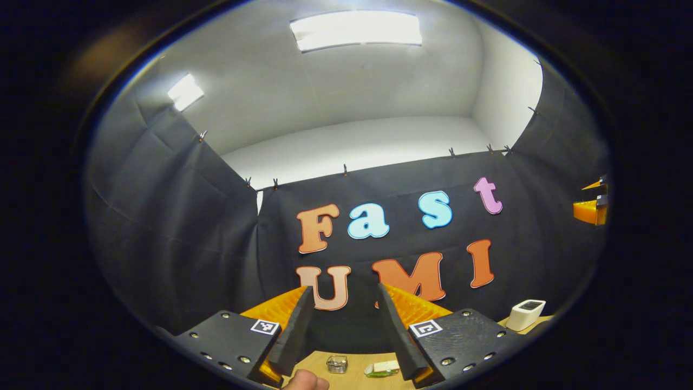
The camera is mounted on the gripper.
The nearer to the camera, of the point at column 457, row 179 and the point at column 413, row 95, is the point at column 457, row 179.
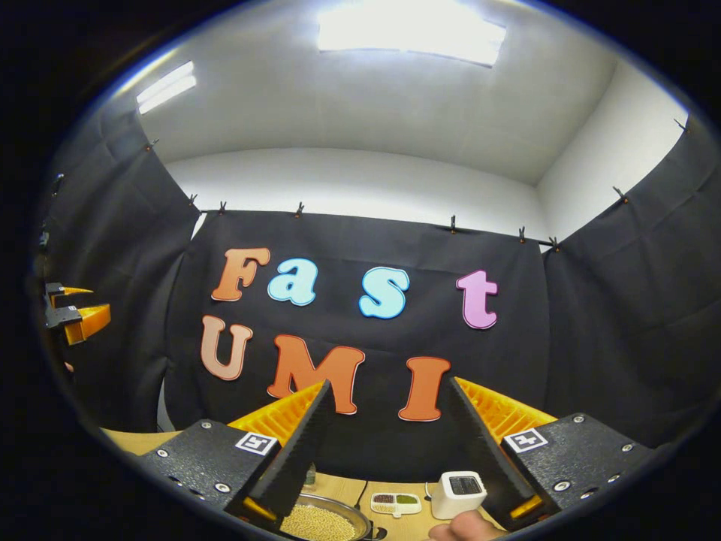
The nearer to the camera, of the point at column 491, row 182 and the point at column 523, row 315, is the point at column 523, row 315.
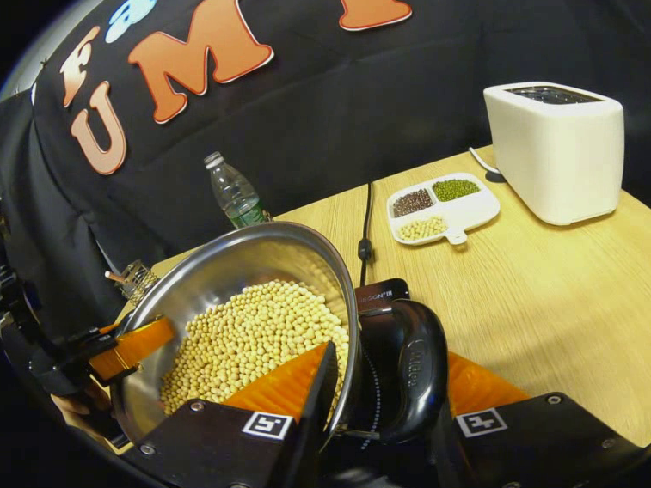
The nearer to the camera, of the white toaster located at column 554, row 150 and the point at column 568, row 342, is the point at column 568, row 342.
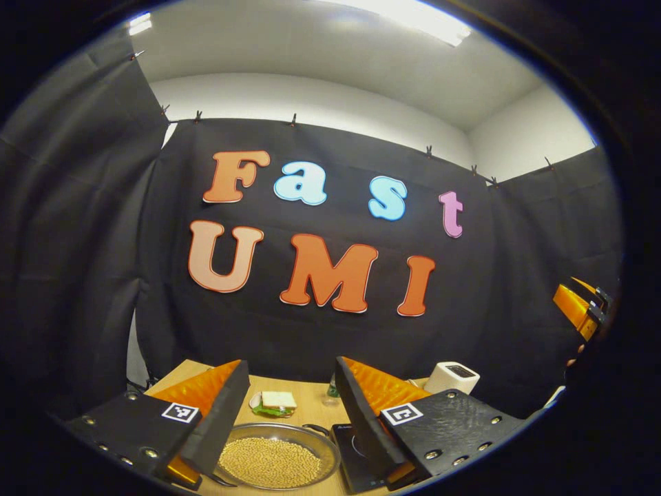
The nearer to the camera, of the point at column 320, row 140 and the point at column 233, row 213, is the point at column 233, row 213.
